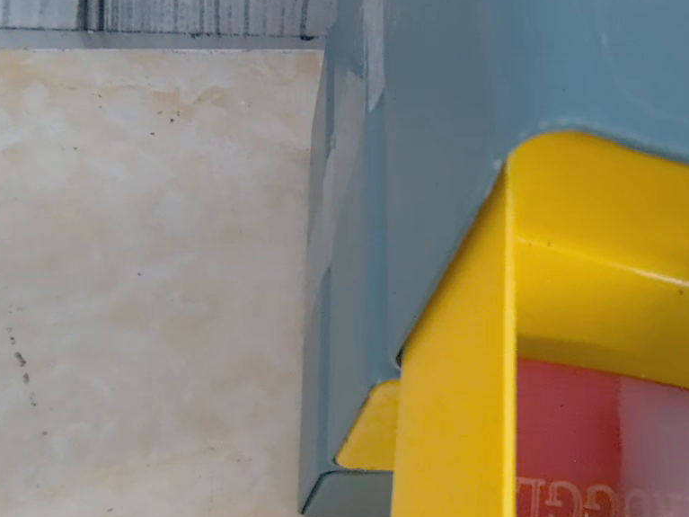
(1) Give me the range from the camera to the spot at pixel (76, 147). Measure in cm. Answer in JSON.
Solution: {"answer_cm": 33.7}
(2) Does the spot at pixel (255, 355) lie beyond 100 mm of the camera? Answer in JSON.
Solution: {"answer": true}
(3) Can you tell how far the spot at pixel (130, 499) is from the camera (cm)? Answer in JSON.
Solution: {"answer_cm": 25.2}
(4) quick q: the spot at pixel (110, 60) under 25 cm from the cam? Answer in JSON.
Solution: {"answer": false}
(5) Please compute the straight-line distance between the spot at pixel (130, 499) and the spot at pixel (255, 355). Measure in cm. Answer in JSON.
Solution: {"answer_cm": 8.1}
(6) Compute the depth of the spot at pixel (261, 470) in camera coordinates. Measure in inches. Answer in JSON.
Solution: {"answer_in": 10.5}
